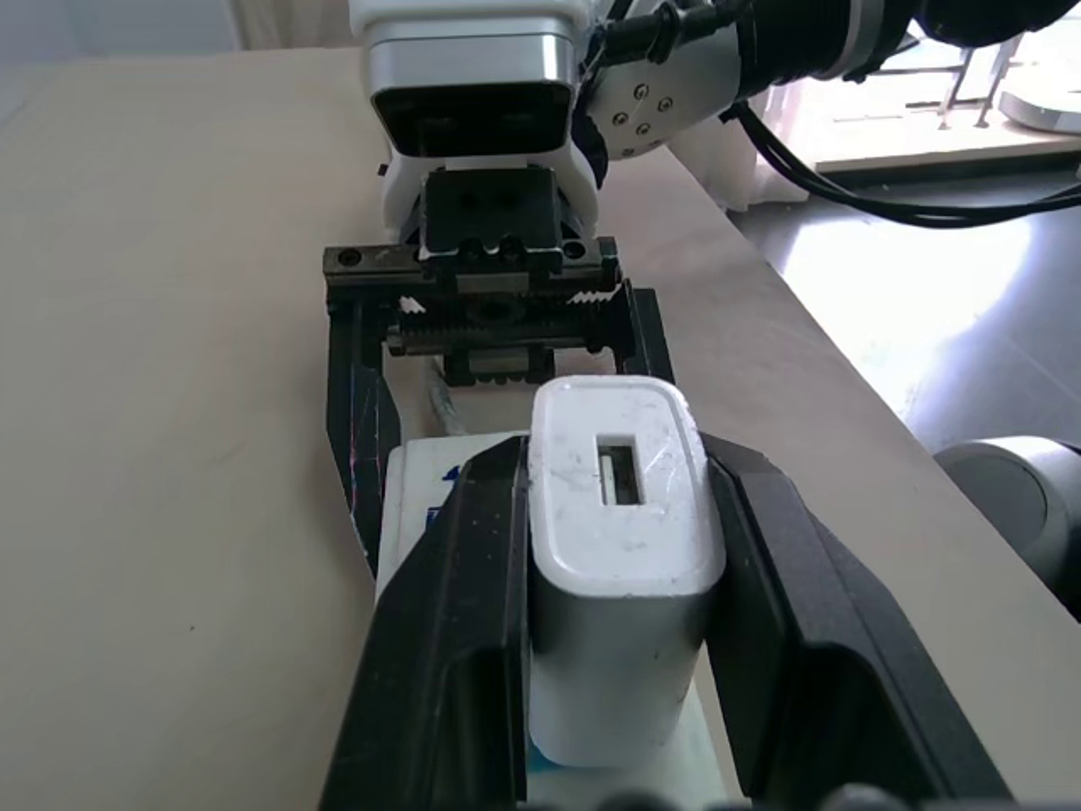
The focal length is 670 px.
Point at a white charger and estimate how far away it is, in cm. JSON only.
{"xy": [612, 585], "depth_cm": 7.1}
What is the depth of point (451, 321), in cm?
18.3
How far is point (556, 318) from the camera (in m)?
0.187
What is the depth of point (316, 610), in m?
0.167
